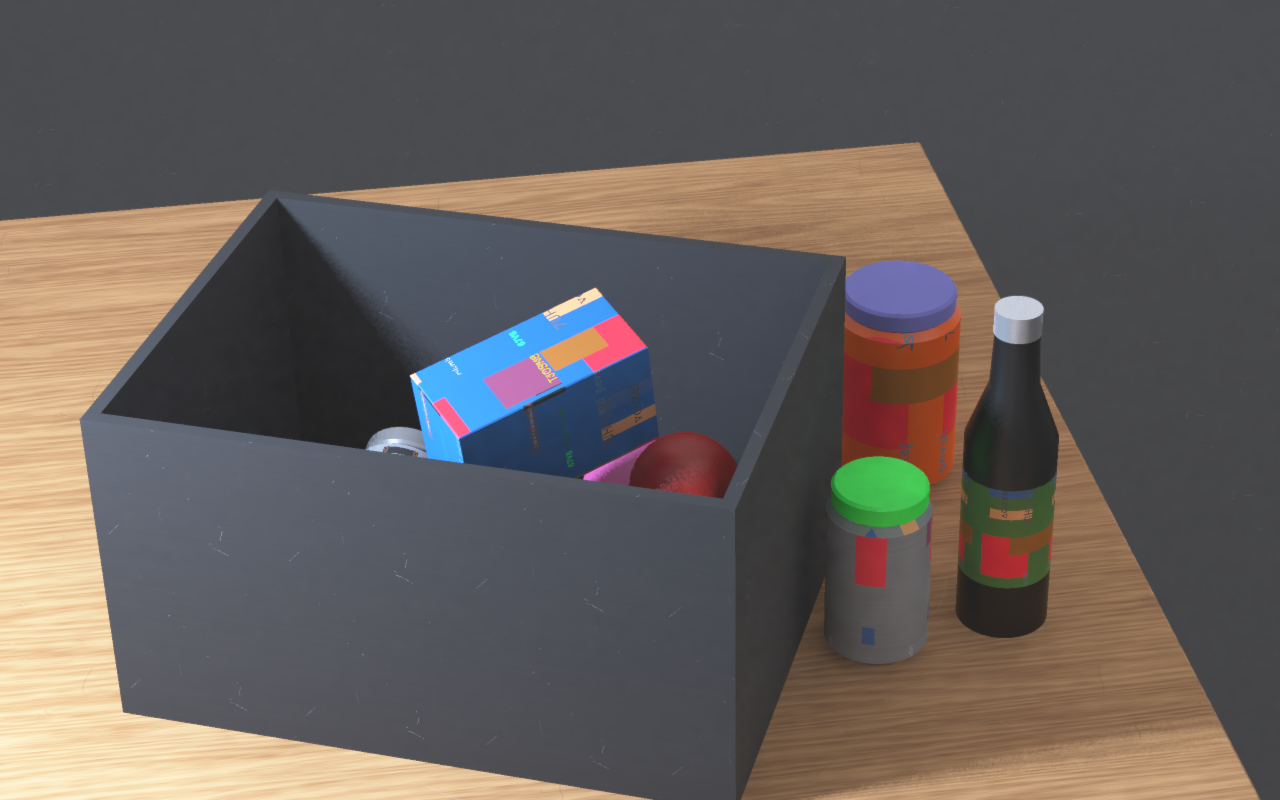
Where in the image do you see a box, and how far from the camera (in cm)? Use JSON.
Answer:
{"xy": [543, 394], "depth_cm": 165.2}

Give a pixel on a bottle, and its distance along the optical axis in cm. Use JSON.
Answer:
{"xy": [1008, 485], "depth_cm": 176.7}

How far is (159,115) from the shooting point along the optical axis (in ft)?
13.900

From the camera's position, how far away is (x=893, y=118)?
4.179 meters

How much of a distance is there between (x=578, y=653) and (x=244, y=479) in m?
0.222

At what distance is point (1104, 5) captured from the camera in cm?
451.0

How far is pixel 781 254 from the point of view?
1.820m

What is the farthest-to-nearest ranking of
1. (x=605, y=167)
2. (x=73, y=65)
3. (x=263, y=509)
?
(x=73, y=65)
(x=605, y=167)
(x=263, y=509)

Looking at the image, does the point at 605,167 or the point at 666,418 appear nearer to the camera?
the point at 666,418

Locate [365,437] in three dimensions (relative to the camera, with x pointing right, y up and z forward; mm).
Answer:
(-194, -27, 1987)

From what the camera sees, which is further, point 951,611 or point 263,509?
point 951,611

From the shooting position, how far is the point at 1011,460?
1757mm

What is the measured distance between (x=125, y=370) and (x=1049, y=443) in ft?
1.886

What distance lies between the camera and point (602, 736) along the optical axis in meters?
1.684

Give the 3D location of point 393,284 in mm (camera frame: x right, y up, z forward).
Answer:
(-168, 79, 1912)

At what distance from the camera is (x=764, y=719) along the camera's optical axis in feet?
5.711

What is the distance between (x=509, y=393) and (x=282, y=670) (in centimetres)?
23.3

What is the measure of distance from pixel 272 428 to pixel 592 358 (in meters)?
0.361

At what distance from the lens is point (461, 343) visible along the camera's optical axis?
1.922 meters
